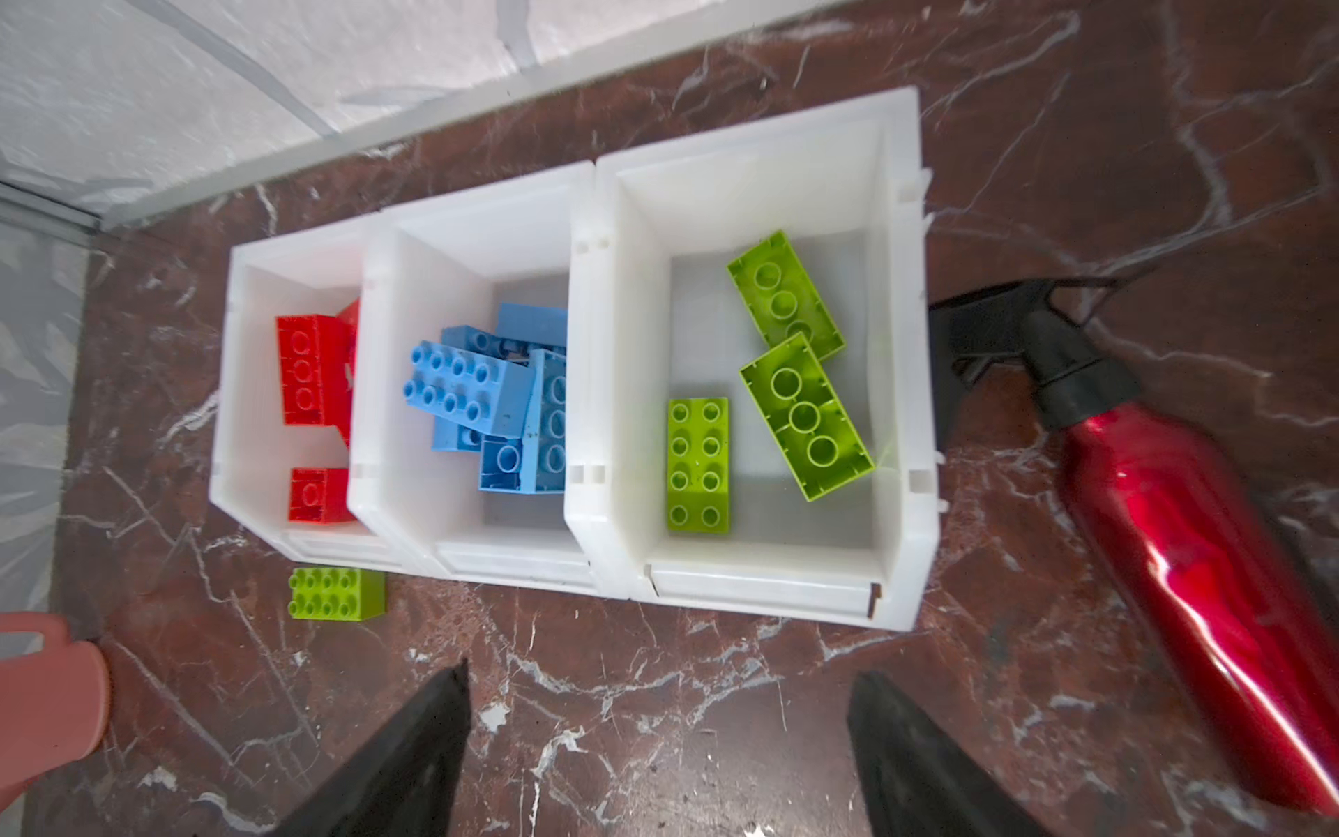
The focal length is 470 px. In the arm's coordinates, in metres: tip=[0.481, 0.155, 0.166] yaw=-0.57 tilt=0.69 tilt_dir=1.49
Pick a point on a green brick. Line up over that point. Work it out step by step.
Green brick: at (788, 385)
Where the gripper would land: (744, 584)
Error right in the picture ≈ 0.020 m
Error up in the picture ≈ 0.080 m
Picture right, in the arm's axes = (cos(yaw), sin(yaw)) = (cos(-0.57), sin(-0.57)) = (0.842, -0.540)
Picture up, in the arm's axes = (-sin(yaw), cos(yaw)) = (0.540, 0.842)
Move = error right × picture right + error up × picture up = 0.020 × (0.842, -0.540) + 0.080 × (0.540, 0.842) = (0.060, 0.057) m
Target = tip + move = (0.481, 0.155) + (0.060, 0.057) = (0.541, 0.212) m
Distance to move = √(0.060² + 0.057²) = 0.083 m
Already lined up (within 0.02 m)? 0.083 ≥ 0.02, so no
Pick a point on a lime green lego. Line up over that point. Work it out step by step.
Lime green lego: at (699, 416)
Where the gripper would land: (744, 584)
Error right in the picture ≈ -0.026 m
Error up in the picture ≈ 0.071 m
Picture right, in the arm's axes = (cos(yaw), sin(yaw)) = (cos(-0.57), sin(-0.57)) = (0.842, -0.540)
Picture up, in the arm's axes = (-sin(yaw), cos(yaw)) = (0.540, 0.842)
Move = error right × picture right + error up × picture up = -0.026 × (0.842, -0.540) + 0.071 × (0.540, 0.842) = (0.016, 0.074) m
Target = tip + move = (0.481, 0.155) + (0.016, 0.074) = (0.497, 0.229) m
Distance to move = √(0.016² + 0.074²) = 0.076 m
Already lined up (within 0.02 m)? 0.076 ≥ 0.02, so no
